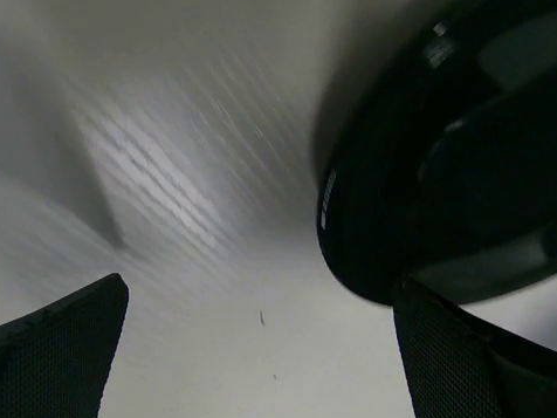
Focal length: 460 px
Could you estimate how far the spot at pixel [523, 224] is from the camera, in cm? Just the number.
17.6
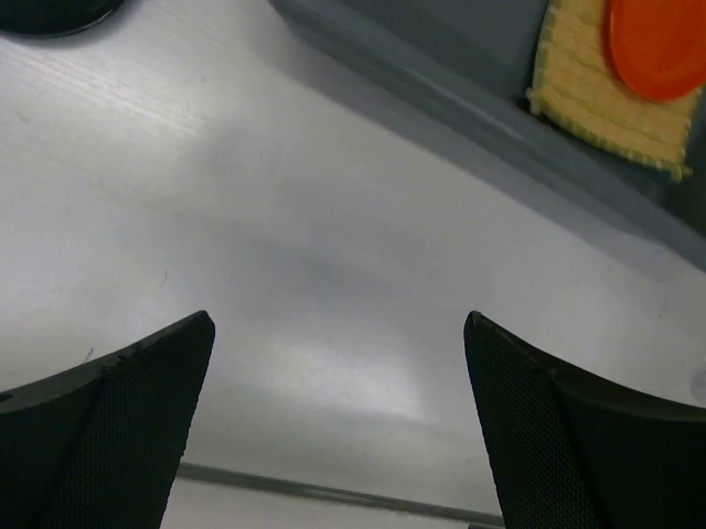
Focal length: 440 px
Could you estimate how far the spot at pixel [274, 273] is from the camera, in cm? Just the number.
38.0
